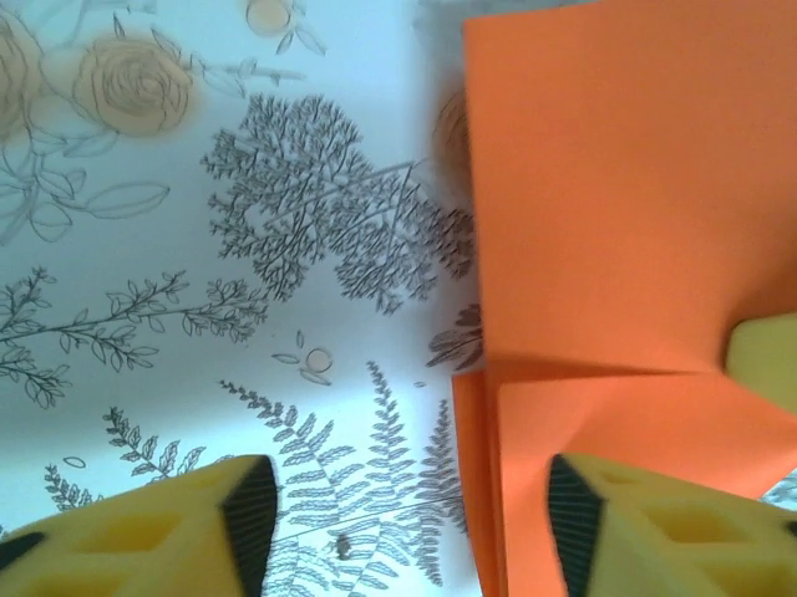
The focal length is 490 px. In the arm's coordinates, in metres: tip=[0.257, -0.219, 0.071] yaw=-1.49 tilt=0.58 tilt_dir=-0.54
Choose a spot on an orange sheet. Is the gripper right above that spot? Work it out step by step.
Orange sheet: at (631, 121)
Where the gripper would land: (343, 414)
Error right in the image ≈ 0.062 m
Error up in the image ≈ 0.078 m
Image right, in the arm's axes = (cos(yaw), sin(yaw)) = (cos(-1.49), sin(-1.49)) = (0.081, -0.997)
Image up, in the arm's axes = (-sin(yaw), cos(yaw)) = (0.997, 0.081)
Move = error right × image right + error up × image up = 0.062 × (0.081, -0.997) + 0.078 × (0.997, 0.081) = (0.083, -0.055) m
Goal = tip + move = (0.257, -0.219) + (0.083, -0.055) = (0.340, -0.274) m
Distance to move = √(0.083² + (-0.055)²) = 0.100 m
Lined up (within 0.02 m)? 0.100 ≥ 0.02, so no
